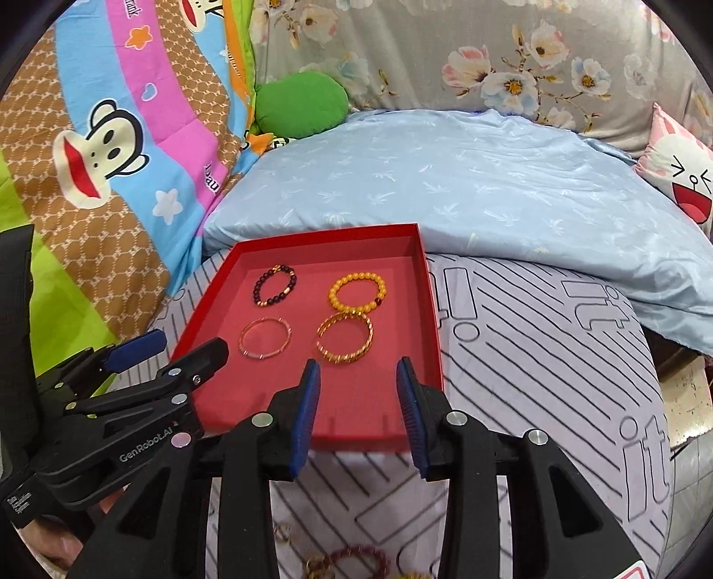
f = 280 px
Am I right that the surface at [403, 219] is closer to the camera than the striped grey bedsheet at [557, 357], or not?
No
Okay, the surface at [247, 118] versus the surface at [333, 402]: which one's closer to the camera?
The surface at [333, 402]
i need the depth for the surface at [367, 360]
0.248 m
